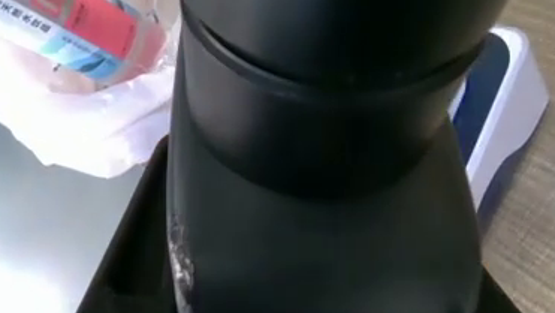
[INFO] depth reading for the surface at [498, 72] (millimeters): 212
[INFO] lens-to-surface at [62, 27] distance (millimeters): 272
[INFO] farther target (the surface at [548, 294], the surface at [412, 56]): surface at [548, 294]
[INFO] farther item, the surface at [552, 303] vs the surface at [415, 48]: surface at [552, 303]
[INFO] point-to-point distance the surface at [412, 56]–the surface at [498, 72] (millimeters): 178
